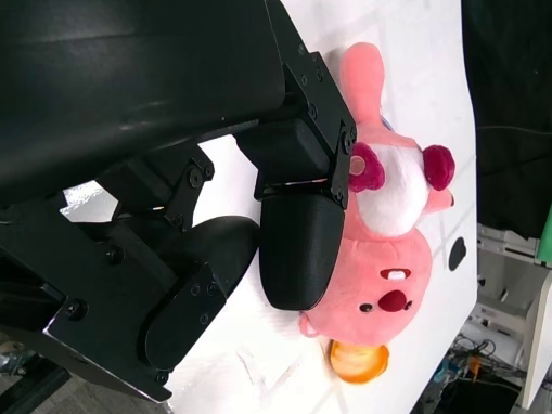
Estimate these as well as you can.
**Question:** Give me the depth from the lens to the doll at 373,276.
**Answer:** 0.33 metres

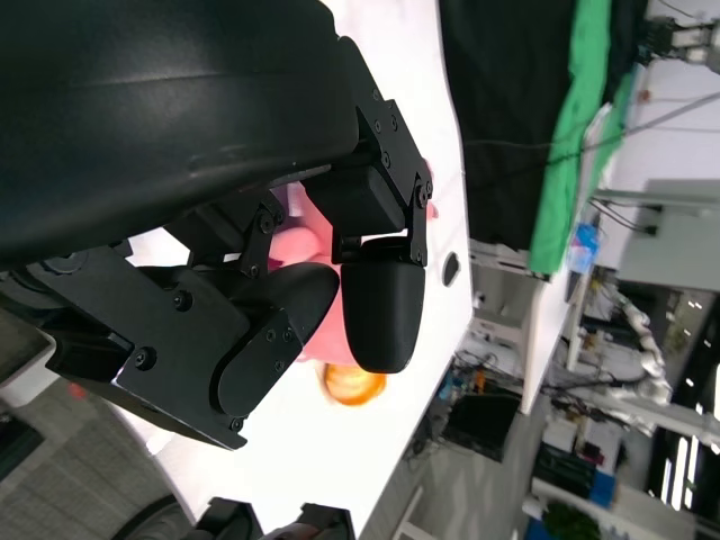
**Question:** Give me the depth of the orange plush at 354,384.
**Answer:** 0.47 metres

